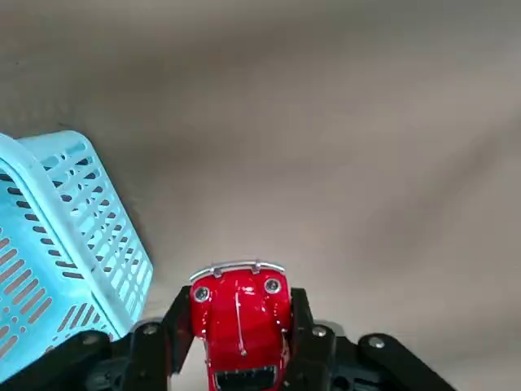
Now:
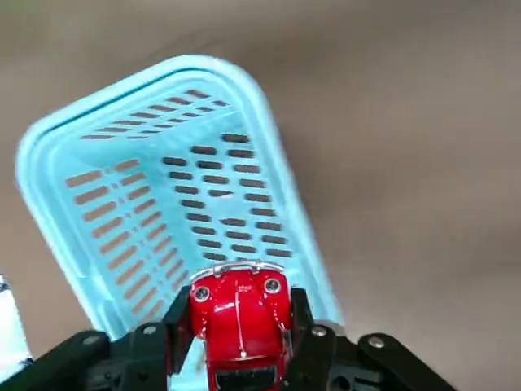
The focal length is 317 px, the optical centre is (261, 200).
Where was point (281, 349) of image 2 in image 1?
moved
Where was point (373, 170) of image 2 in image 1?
[194, 193]
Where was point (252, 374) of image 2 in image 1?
moved
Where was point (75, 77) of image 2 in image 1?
out of view
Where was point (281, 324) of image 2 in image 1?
moved
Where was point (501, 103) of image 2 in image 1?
[294, 143]
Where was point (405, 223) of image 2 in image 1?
[226, 236]
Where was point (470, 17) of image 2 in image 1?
[264, 70]
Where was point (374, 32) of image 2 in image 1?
[185, 74]
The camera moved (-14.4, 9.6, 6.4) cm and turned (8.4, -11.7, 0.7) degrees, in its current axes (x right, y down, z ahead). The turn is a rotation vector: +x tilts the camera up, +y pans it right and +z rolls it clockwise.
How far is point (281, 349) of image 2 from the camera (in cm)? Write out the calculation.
Match in image 1: it moved, so can't triangulate
Estimated depth ≈ 13.1 cm
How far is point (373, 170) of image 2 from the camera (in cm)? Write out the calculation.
Match in image 1: (194, 193)
Lens distortion: small
With the camera's turn undone = (194, 193) rotated by (-8.4, 11.7, -0.7) degrees = (260, 240)
Shift in x = 260 - 373 = -113 px
Pixels from centre = 260 - 261 = -1 px
Depth = (focal length × move right - pixels from centre × move ahead) / shift = (317 × (-14.4) - (-1) × 6.4) / (-113) = (-4564.8 - (-6.4)) / (-113) = -4558.4 / (-113) = 40.3 cm
